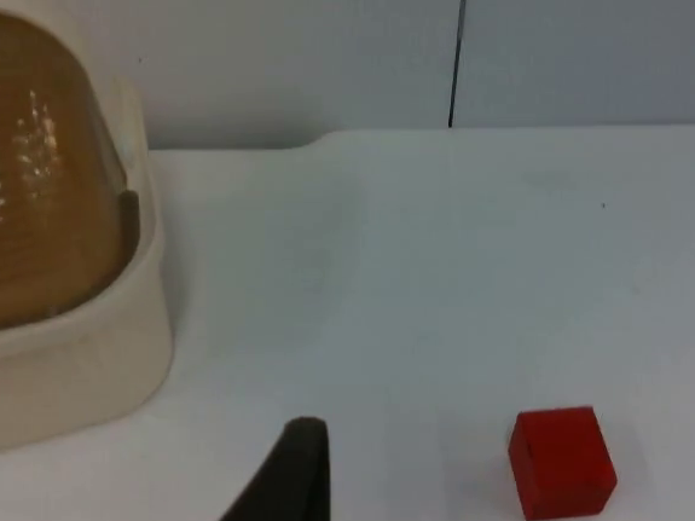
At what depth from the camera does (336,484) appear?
19.52 inches

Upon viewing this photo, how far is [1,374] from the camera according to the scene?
0.44 meters

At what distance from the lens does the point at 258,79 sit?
2.338 feet

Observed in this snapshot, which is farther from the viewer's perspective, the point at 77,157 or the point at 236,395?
the point at 236,395

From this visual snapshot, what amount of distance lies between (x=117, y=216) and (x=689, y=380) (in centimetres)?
42.2

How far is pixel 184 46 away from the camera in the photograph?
68.5cm

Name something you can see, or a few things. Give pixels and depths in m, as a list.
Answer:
- red block (562,462): 0.451 m
- box (58,346): 0.440 m

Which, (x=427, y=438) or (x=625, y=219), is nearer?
(x=427, y=438)

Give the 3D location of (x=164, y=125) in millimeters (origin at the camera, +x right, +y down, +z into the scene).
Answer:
(-185, -137, 755)

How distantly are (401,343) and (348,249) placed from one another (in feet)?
0.37

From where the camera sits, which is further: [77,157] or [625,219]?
[625,219]

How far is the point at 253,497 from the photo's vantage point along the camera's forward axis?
0.09m

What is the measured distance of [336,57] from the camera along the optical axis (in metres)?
0.69

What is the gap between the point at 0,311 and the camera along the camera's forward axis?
0.42 meters

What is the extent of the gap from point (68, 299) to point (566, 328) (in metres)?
0.37

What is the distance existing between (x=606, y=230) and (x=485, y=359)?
186 mm

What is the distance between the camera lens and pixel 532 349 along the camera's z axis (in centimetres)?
56.8

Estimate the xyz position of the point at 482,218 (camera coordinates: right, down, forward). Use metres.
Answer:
(0.123, -0.039, 0.669)
